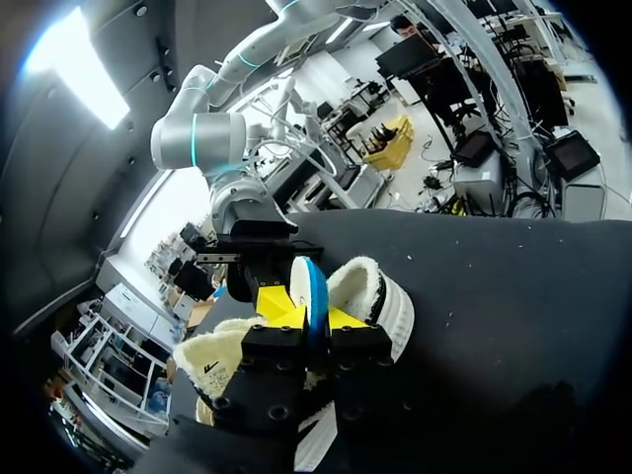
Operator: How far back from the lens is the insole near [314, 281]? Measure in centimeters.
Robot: Approximately 10.6 cm.
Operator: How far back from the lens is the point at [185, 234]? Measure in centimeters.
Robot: Approximately 385.7 cm.
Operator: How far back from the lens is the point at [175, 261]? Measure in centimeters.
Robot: Approximately 294.6 cm.
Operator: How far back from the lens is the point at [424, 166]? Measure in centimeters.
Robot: Approximately 166.9 cm.
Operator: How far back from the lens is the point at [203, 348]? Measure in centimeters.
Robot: Approximately 10.3 cm.
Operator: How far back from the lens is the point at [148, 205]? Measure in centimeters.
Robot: Approximately 354.1 cm.
